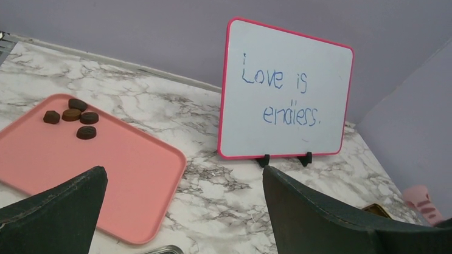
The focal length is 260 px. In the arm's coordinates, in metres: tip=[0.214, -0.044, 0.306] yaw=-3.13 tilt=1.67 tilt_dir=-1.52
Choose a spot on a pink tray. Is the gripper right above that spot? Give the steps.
Pink tray: pixel (33, 156)
Going straight down, the gripper lands: below the image
Error right in the image ~ -0.170 m
Error up in the image ~ 0.201 m
Image right, in the arm's axes = (cos(yaw), sin(yaw)) = (cos(-3.13), sin(-3.13)) = (-1.000, -0.012)
Image up, in the arm's axes = (-sin(yaw), cos(yaw)) = (0.012, -1.000)
Move = error right * image right + error up * image up = -0.170 * (-1.000, -0.012) + 0.201 * (0.012, -1.000) = (0.172, -0.199) m
Goal = tip + move = (0.214, -0.044) + (0.172, -0.199) = (0.386, -0.243) m
Distance to move = sqrt(0.172**2 + (-0.199)**2) = 0.263 m
Lined up (within 0.02 m)? 0.263 >= 0.02, so no
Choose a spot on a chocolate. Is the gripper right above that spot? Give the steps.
Chocolate: pixel (87, 132)
Going straight down, the gripper lands: below the image
Error right in the image ~ -0.104 m
Error up in the image ~ 0.271 m
Image right, in the arm's axes = (cos(yaw), sin(yaw)) = (cos(-3.13), sin(-3.13)) = (-1.000, -0.012)
Image up, in the arm's axes = (-sin(yaw), cos(yaw)) = (0.012, -1.000)
Move = error right * image right + error up * image up = -0.104 * (-1.000, -0.012) + 0.271 * (0.012, -1.000) = (0.107, -0.270) m
Goal = tip + move = (0.214, -0.044) + (0.107, -0.270) = (0.321, -0.314) m
Distance to move = sqrt(0.107**2 + (-0.270)**2) = 0.290 m
Lined up (within 0.02 m)? 0.290 >= 0.02, so no
